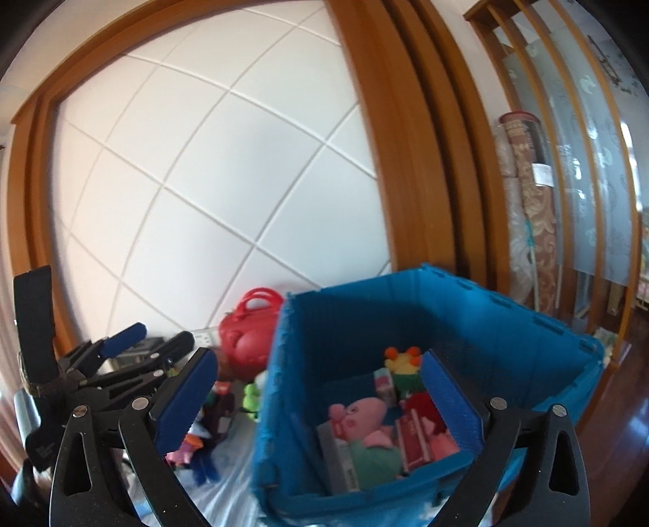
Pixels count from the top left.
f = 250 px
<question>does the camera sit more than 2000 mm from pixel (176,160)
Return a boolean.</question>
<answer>false</answer>
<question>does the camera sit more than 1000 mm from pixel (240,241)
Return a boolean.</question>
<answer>false</answer>
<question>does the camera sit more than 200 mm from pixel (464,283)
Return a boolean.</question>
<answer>true</answer>
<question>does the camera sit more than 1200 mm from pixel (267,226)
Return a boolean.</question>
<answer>false</answer>
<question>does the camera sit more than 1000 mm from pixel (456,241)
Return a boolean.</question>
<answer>false</answer>
